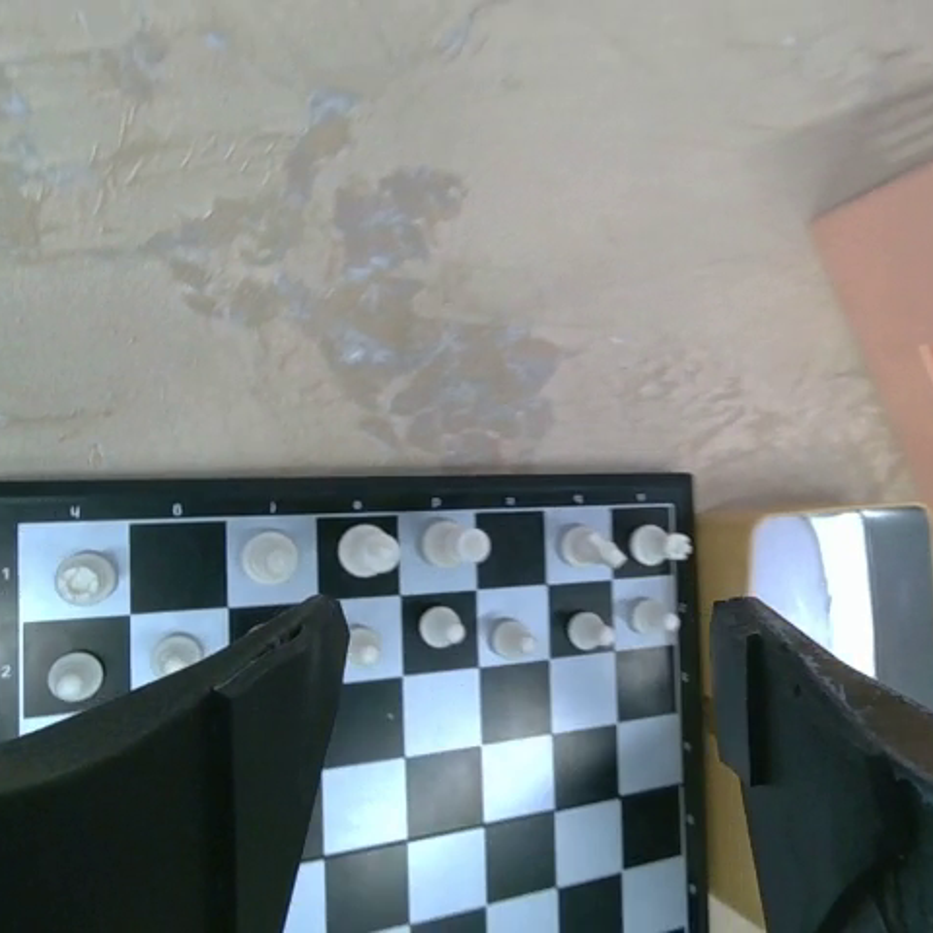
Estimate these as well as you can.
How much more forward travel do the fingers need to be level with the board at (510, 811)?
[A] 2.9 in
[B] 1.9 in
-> B
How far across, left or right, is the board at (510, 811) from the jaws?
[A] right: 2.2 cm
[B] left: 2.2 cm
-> B
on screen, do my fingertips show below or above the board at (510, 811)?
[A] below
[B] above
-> B
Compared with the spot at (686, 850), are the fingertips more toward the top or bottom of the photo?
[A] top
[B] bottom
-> A
